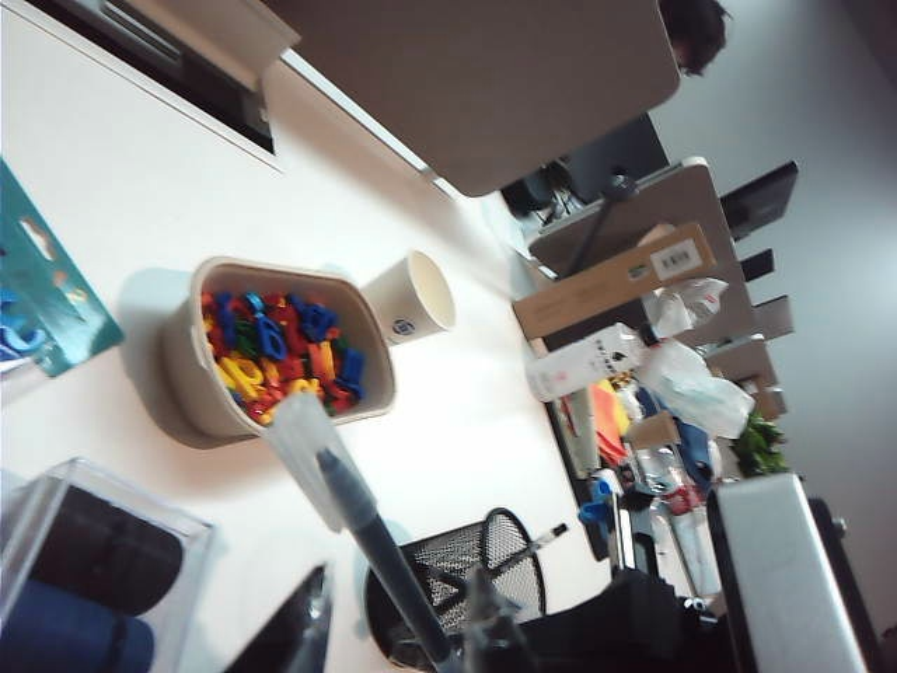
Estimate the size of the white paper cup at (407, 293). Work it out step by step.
Physical size ≈ 6.1 cm
Endpoints: (394, 266), (427, 334)
Size in the image = √((427 − 394)² + (334 − 266)²) = 76 px
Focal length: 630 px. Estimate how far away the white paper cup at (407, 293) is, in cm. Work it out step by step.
Distance = focal length × physical size / size in the image = 630 × 6.1 / 76 = 50.6 cm
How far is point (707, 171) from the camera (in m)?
1.03
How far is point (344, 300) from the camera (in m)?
0.49
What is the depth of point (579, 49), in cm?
70.0
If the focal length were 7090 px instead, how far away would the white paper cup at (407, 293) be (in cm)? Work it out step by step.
Distance = focal length × physical size / size in the image = 7090 × 6.1 / 76 = 569.1 cm
